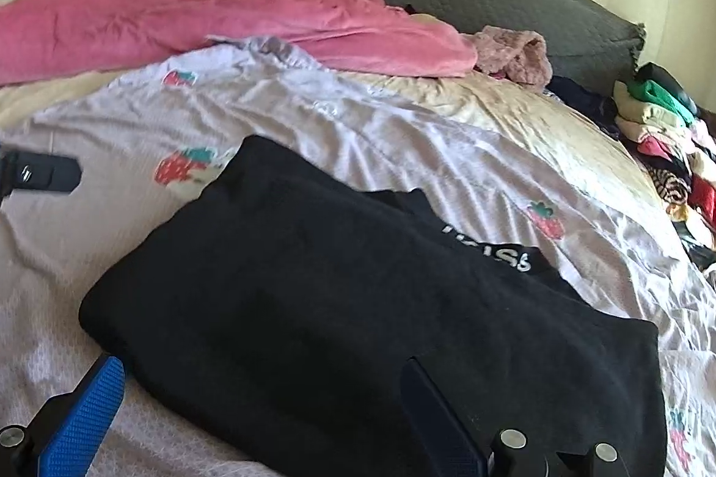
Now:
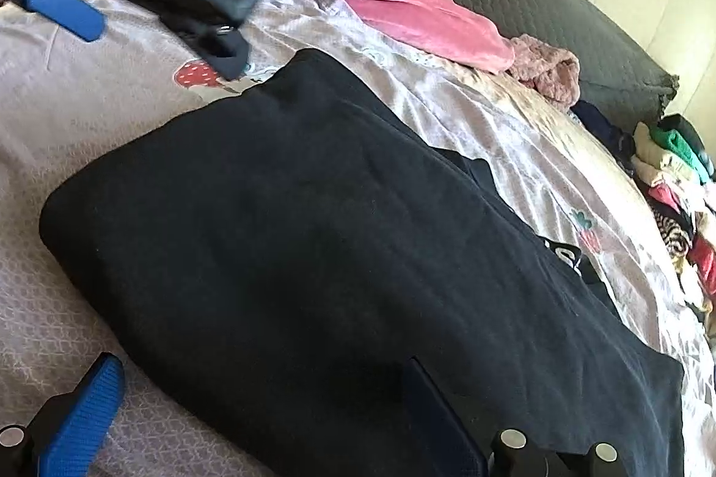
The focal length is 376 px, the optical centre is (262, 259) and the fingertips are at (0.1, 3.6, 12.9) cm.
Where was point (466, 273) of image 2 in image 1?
[381, 300]
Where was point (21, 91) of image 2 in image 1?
[37, 208]
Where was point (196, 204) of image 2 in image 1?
[176, 292]
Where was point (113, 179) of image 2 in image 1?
[120, 280]
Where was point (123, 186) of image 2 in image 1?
[127, 285]
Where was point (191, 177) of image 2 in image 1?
[171, 274]
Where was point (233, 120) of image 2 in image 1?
[194, 220]
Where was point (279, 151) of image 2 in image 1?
[229, 239]
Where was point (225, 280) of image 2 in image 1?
[199, 337]
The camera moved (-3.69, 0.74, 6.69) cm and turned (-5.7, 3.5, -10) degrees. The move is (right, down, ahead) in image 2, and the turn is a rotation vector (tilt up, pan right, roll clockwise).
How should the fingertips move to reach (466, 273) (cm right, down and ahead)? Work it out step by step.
Match in image 1: (381, 300)
Lens distortion: too large to triangulate
Depth by eye ≈ 14.7 cm
Right of the camera ≈ 8.9 cm
Down from the camera ≈ 0.6 cm
From the fingertips = (right, down, depth) - fingertips = (8.9, 0.6, 14.7) - (0.1, 3.6, 12.9) = (8.8, -3.0, 1.8) cm
If I closed now, would that point be between the fingertips? no
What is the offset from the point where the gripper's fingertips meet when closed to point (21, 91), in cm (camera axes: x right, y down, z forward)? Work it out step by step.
Match in image 1: (37, 208)
Lens distortion: too large to triangulate
Depth by eye ≈ 19.5 cm
Right of the camera ≈ -16.1 cm
Down from the camera ≈ -11.3 cm
From the fingertips = (right, down, depth) - fingertips = (-16.1, -11.3, 19.5) - (0.1, 3.6, 12.9) = (-16.2, -14.9, 6.6) cm
If I closed now, would that point be between the fingertips? no
